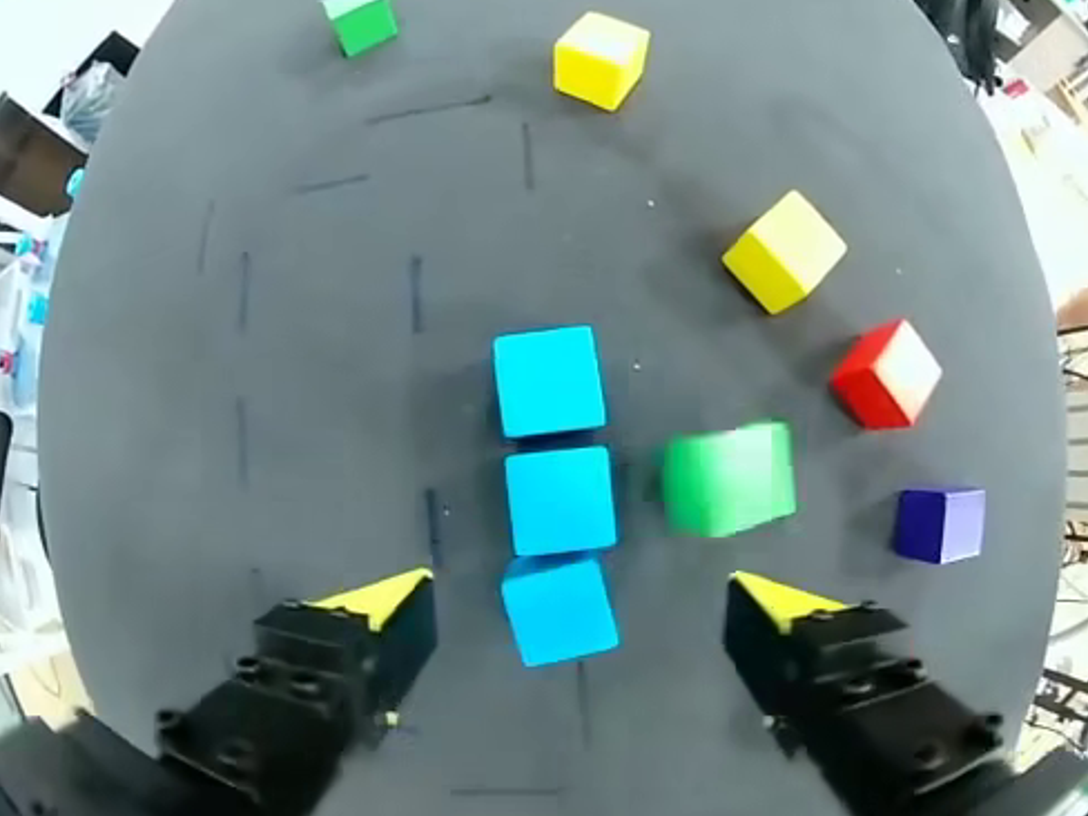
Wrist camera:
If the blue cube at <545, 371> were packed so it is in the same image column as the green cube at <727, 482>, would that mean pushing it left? no
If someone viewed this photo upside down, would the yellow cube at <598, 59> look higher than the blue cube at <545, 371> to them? no
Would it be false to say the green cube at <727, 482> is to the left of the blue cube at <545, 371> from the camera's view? yes
